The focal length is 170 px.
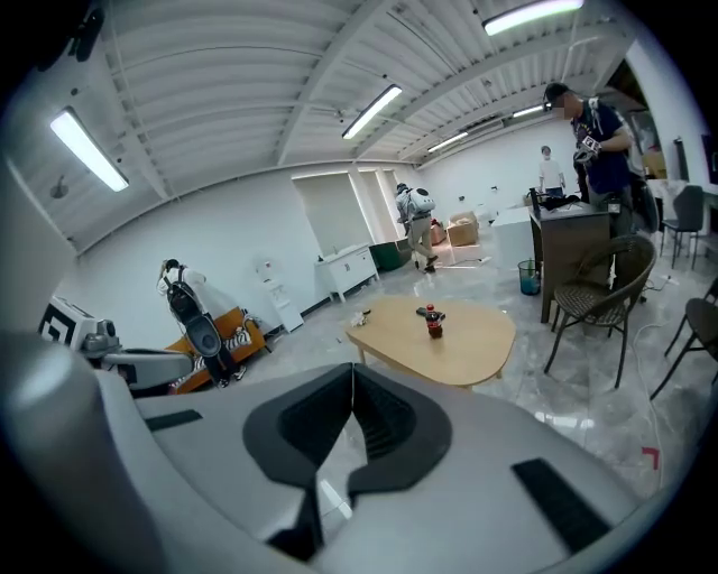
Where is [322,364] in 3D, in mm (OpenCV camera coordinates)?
(-335, 805, 1537)

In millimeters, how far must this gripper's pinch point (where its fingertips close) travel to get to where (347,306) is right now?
2631

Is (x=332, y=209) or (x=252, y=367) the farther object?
(x=332, y=209)

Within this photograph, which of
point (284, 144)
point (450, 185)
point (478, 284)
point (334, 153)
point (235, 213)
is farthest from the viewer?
point (450, 185)

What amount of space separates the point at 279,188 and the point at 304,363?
9.727ft

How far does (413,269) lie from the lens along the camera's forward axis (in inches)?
127.61

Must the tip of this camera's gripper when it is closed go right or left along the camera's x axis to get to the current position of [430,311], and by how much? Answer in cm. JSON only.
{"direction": "right", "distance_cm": 31.5}

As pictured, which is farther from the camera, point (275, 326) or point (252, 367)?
point (275, 326)

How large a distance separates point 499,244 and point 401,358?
213.3 centimetres

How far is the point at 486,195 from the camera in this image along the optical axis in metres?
3.958

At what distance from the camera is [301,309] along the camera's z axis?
296.9 cm

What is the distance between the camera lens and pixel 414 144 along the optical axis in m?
3.885

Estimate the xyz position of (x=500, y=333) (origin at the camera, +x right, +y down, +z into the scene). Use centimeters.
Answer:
(58.3, 20.8, 55.1)

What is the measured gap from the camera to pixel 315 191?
130.90 inches

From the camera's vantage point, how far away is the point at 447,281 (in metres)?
2.185

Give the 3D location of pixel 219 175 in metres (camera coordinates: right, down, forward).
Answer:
(-2.228, -1.735, 2.018)

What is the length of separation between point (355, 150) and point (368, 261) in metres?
2.761

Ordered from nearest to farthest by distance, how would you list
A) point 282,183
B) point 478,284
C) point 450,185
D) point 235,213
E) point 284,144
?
point 478,284 → point 284,144 → point 235,213 → point 282,183 → point 450,185

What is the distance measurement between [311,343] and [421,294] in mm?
1551

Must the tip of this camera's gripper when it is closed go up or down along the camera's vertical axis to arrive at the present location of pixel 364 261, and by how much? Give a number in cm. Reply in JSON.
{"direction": "up", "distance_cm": 45.0}

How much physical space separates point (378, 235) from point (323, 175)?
6.453 ft

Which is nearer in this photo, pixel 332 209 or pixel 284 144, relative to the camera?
pixel 284 144

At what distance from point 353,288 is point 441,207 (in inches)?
166.88

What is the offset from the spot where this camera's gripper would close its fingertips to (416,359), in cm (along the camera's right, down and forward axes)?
(25.3, 26.5, 53.6)

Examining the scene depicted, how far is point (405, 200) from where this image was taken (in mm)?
2328

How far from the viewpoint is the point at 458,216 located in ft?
11.955

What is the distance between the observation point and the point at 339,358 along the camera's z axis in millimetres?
1549
